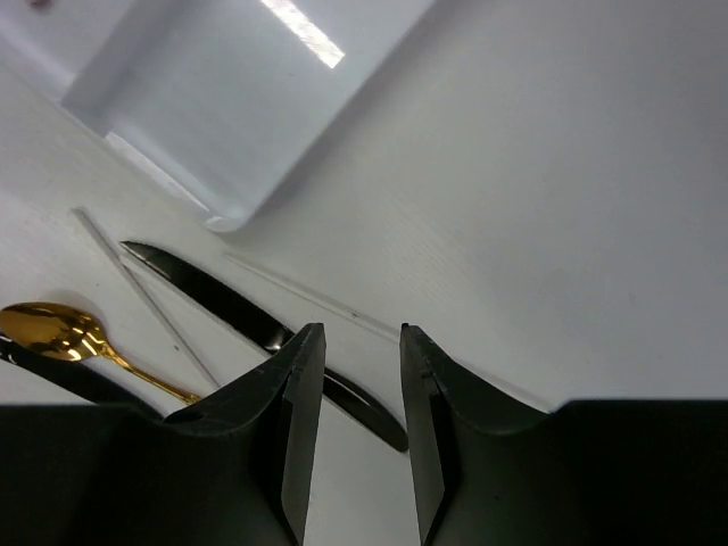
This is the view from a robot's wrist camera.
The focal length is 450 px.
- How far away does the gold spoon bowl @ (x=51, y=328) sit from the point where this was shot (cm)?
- 25 centimetres
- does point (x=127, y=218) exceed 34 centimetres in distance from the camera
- nope
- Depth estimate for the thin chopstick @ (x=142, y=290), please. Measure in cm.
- 26 centimetres
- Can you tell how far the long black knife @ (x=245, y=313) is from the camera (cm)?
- 27 centimetres
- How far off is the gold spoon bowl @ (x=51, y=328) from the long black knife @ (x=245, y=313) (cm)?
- 11 centimetres
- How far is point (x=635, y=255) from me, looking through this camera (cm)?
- 28 centimetres
